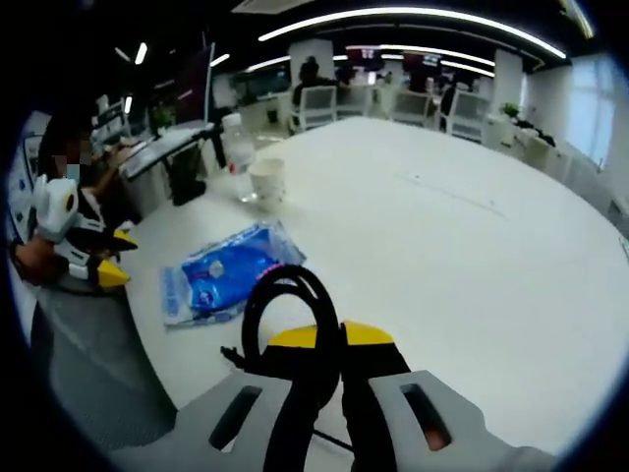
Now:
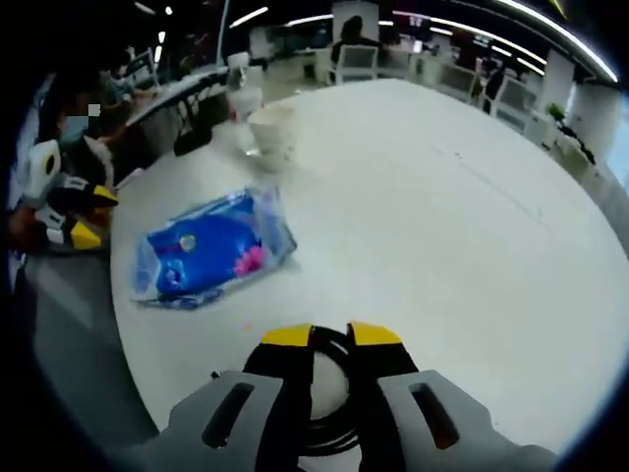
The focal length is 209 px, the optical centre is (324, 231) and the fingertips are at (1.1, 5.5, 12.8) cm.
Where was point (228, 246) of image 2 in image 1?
[250, 268]
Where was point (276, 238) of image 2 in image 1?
[289, 257]
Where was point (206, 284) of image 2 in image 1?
[237, 299]
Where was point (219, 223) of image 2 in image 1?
[242, 251]
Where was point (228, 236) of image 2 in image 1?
[249, 261]
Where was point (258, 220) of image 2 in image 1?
[273, 246]
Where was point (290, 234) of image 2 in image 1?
[300, 253]
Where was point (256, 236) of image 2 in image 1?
[273, 258]
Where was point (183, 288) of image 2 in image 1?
[215, 306]
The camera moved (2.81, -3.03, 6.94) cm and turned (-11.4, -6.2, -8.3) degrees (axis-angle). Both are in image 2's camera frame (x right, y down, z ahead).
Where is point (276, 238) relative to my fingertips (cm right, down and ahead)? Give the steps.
In image 1: (289, 257)
Lens distortion: small
With the camera's turn undone = (289, 257) rotated by (11.4, 6.2, 8.3) degrees = (312, 212)
Shift in x = 312 - 276 = 36 px
Pixels from centre = 312 - 324 = -12 px
Depth = (focal length * move right - pixels from centre * move ahead) / shift = (209 * 2.81 - (-12) * 6.94) / 36 = (587.29 - (-83.28)) / 36 = 670.57 / 36 = 18.6 cm
Right of the camera = (x - centre x) * depth / focal length = (276 - 324) * 18.6 / 209 = -4.3 cm
Down from the camera = (y - centre y) * depth / focal length = (238 - 231) * 18.6 / 209 = 0.6 cm
From the fingertips = (right, down, depth) - fingertips = (-4.3, 0.6, 18.6) - (1.1, 5.5, 12.8) = (-5.4, -4.9, 5.8) cm
Would closing now pinch that exact spot? no
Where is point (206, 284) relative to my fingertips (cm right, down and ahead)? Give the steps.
In image 1: (237, 299)
Lens distortion: too large to triangulate
Estimated depth ~ 17.0 cm
Right of the camera ~ -11.1 cm
Down from the camera ~ 5.1 cm
From the fingertips = (right, down, depth) - fingertips = (-11.1, 5.1, 17.0) - (1.1, 5.5, 12.8) = (-12.2, -0.4, 4.2) cm
Would closing now pinch that exact spot? no
